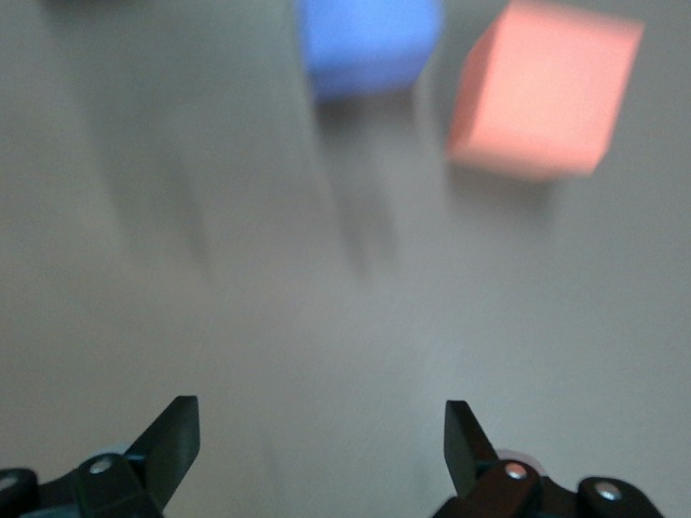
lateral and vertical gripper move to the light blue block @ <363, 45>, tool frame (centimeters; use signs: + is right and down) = [1.7, -16.0]
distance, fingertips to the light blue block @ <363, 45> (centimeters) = 16.6
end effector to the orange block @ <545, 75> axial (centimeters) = 3.9
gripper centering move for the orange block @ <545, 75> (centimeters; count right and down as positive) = [10.1, -14.6]
